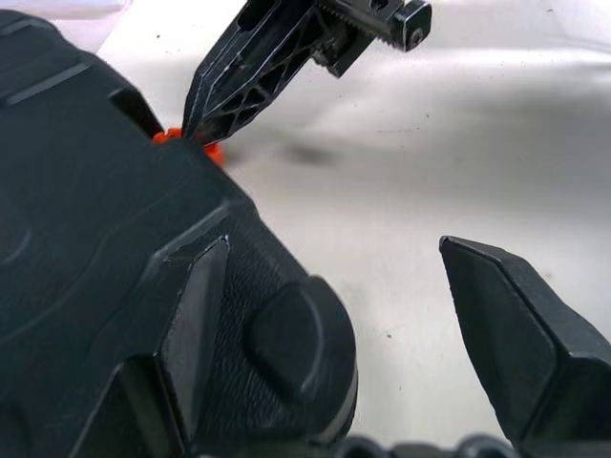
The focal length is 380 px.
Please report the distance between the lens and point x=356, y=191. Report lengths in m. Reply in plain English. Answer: Seen from the camera, point x=356, y=191 lies at a depth of 0.176 meters.
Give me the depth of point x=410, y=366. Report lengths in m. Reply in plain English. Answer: From the look of it, point x=410, y=366 is 0.133 meters from the camera.
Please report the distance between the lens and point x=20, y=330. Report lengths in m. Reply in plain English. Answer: Looking through the camera, point x=20, y=330 is about 0.097 meters away.
